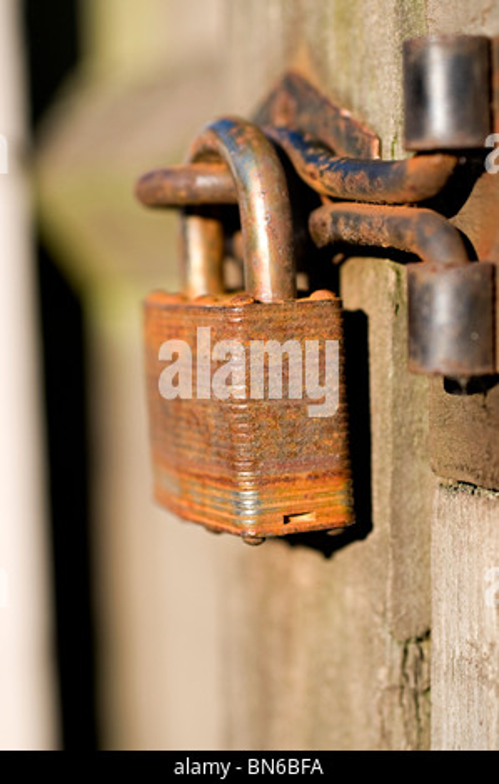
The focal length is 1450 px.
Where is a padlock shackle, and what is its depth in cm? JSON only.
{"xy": [256, 204], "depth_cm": 22.5}
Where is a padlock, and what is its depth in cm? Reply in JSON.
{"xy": [249, 369], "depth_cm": 22.1}
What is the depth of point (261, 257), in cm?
22.6
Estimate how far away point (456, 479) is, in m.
0.222
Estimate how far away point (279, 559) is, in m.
0.276
